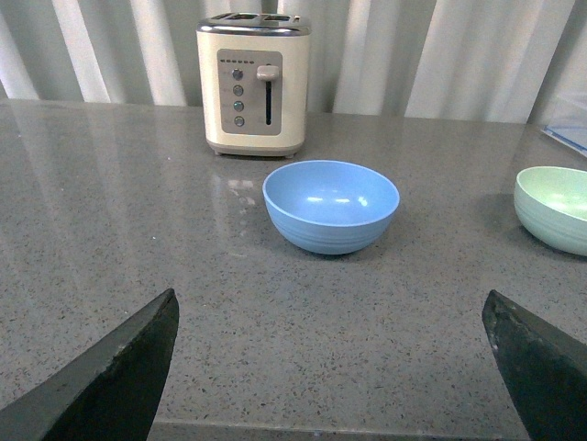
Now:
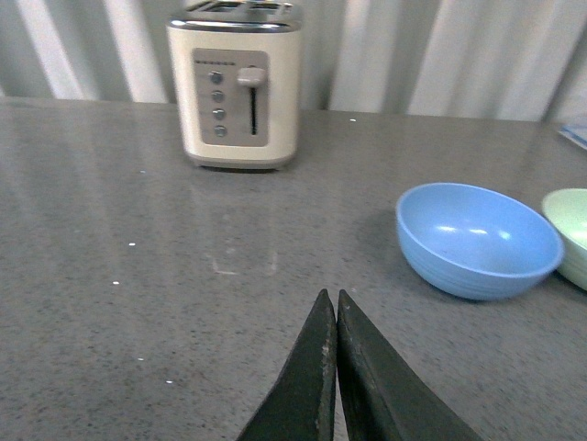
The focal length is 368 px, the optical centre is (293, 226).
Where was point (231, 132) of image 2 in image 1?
[248, 122]
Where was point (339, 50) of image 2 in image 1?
[342, 58]
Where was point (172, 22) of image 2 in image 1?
[201, 27]
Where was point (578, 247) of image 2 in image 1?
[543, 206]
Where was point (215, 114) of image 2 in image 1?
[235, 106]
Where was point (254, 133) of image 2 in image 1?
[269, 123]
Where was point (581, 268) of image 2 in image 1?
[547, 225]
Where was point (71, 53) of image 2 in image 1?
[101, 61]
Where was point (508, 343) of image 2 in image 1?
[486, 283]
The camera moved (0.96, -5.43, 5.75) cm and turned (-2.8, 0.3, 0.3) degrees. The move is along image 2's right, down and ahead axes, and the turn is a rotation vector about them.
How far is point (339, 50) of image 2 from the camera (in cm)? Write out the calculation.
In image 1: (342, 58)
Lens distortion: small
With the camera's turn undone = (342, 58) rotated by (2.8, -0.3, -0.3) degrees = (340, 36)
Parallax in y = 36 − 50 = -14 px
Pixels from centre = 36 − 226 = -190 px
Depth = (focal length × move down − pixels from centre × move ahead) / parallax = (368 × (-5.43) − (-190) × 5.75) / (-14) = (-1998.24 − (-1092.5)) / (-14) = -905.74 / (-14) = 64.7 cm
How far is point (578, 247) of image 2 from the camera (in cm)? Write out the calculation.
In image 1: (543, 206)
Lens distortion: small
With the camera's turn undone = (543, 206) rotated by (2.8, -0.3, -0.3) degrees = (541, 187)
Parallax in y = 187 − 247 = -60 px
Pixels from centre = 187 − 226 = -39 px
Depth = (focal length × move down − pixels from centre × move ahead) / parallax = (368 × (-5.43) − (-39) × 5.75) / (-60) = (-1998.24 − (-224.25)) / (-60) = -1773.99 / (-60) = 29.6 cm
